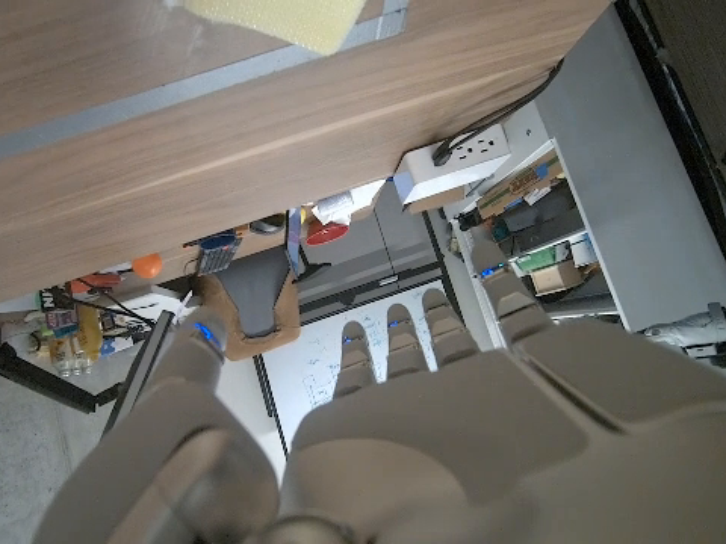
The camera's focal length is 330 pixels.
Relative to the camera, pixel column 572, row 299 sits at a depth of 170.2 cm.
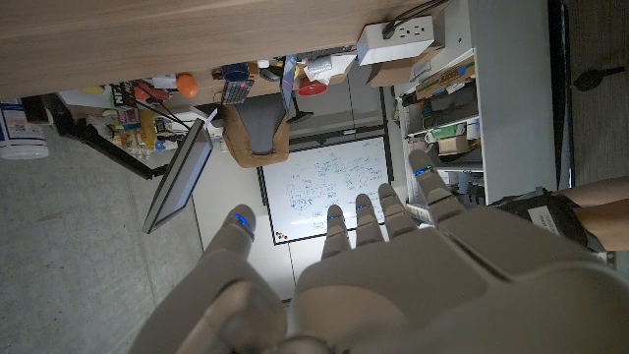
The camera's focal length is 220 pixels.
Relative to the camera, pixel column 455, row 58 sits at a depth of 129.7 cm.
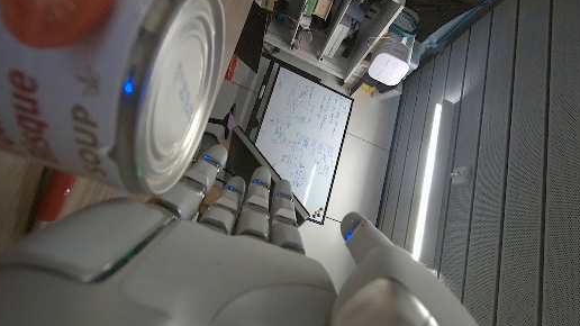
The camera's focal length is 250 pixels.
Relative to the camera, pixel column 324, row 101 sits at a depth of 238.8 cm.
